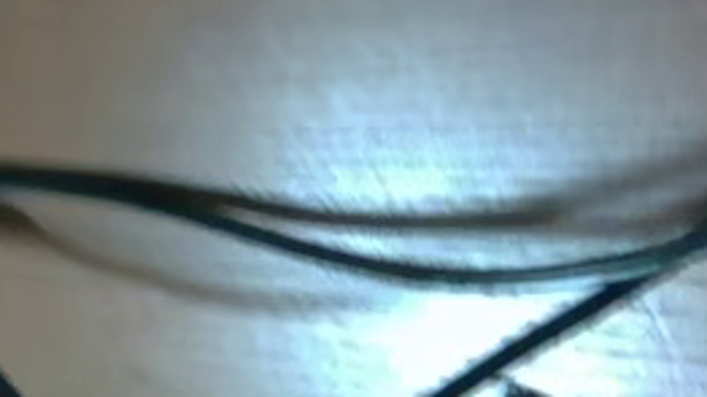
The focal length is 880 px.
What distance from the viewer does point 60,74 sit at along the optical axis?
0.183 meters

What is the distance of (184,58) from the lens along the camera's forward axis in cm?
17.4

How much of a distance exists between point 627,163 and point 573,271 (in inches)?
0.92

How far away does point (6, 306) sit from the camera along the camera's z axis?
217 mm

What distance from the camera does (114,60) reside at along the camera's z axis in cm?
17.8

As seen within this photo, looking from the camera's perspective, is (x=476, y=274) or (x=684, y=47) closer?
(x=684, y=47)

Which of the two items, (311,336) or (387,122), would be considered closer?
(387,122)

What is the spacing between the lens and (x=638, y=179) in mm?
163

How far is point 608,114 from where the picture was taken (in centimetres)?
15.9

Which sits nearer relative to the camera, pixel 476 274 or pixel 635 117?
pixel 635 117

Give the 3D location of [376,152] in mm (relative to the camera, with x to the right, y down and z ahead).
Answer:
(4, -9, 173)

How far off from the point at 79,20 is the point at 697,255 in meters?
0.125

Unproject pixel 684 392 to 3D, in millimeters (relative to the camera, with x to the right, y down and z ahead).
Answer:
(60, 36, 179)

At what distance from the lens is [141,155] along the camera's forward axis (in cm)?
18.7

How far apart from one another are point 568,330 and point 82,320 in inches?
4.42

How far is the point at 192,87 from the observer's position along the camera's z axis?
17.7 centimetres

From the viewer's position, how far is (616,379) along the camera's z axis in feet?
0.593

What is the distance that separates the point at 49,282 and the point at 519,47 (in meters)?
0.124

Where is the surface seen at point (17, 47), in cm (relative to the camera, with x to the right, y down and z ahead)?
(-7.4, -3.3, 18.3)

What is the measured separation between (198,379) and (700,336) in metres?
0.107

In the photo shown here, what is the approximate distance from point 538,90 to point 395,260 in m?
0.045
